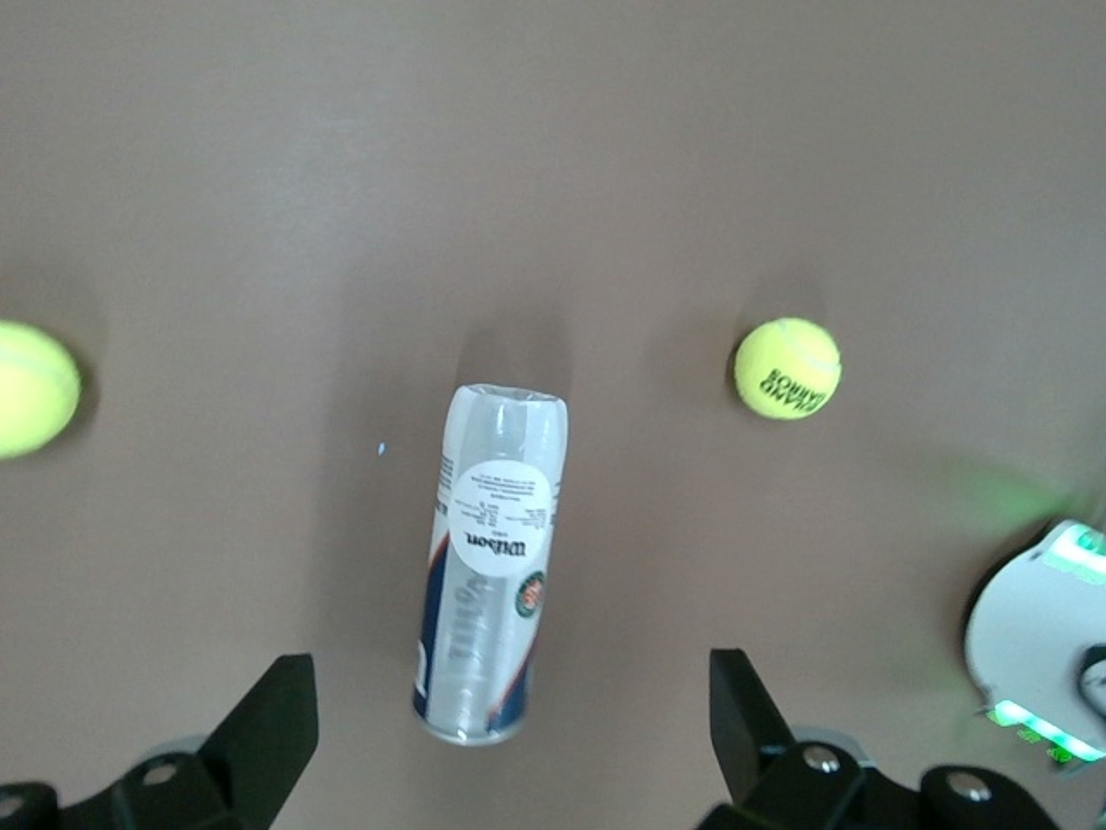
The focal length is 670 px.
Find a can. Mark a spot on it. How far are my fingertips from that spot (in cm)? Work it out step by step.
Where the fingertips would meet: pixel (512, 661), depth ~ 16.4 cm
Can: pixel (493, 561), depth ~ 38.8 cm
Forward = object depth - fingertip depth = 38.8 - 16.4 = 22.4 cm
Right of the fingertips ~ -2.6 cm
Down from the fingertips ~ 2.3 cm
Straight-line distance = sqrt(forward**2 + right**2 + down**2) = sqrt(22.4**2 + (-2.6)**2 + 2.3**2) = 22.7 cm
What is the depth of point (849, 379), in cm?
50.9
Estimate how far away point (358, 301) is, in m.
0.410
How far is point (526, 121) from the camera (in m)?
0.415
